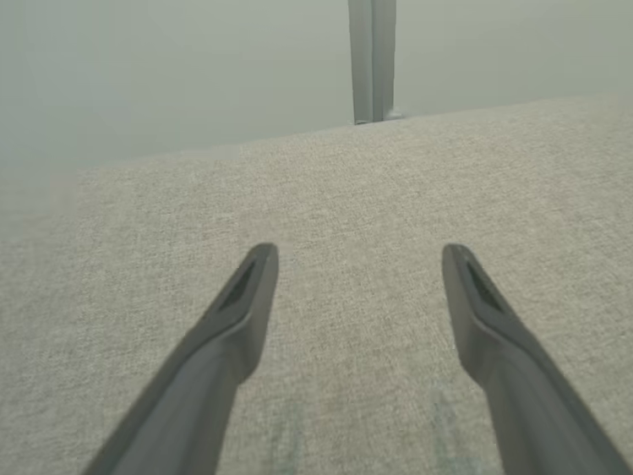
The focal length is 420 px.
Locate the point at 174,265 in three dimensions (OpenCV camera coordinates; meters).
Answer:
(-0.066, 0.013, 0.196)

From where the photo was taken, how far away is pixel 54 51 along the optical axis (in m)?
0.51

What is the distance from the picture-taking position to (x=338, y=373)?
0.469 feet

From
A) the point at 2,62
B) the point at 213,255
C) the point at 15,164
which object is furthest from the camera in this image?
the point at 15,164

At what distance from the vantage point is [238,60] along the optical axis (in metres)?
0.55

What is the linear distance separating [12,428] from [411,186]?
203 mm

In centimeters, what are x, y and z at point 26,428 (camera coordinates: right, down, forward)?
(-9.6, 6.3, 13.9)

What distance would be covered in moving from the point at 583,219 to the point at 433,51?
494 mm

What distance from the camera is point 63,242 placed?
220 millimetres

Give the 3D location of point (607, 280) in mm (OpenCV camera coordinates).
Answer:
(121, 18, 162)

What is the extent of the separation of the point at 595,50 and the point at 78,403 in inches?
32.67

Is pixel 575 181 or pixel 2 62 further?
pixel 2 62

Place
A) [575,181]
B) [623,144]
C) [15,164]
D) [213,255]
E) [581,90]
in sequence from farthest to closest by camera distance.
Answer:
1. [581,90]
2. [15,164]
3. [623,144]
4. [575,181]
5. [213,255]

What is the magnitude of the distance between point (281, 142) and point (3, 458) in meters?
0.24

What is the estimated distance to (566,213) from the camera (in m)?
0.20

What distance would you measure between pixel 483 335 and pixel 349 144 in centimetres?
23.5

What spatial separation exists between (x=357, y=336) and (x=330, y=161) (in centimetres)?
14.5

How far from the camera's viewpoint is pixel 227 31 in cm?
53.1

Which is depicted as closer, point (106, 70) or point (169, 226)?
point (169, 226)

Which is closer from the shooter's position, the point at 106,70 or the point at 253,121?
the point at 106,70

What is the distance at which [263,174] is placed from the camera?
264 millimetres

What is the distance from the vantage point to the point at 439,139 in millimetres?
286

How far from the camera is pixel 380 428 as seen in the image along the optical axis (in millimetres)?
127
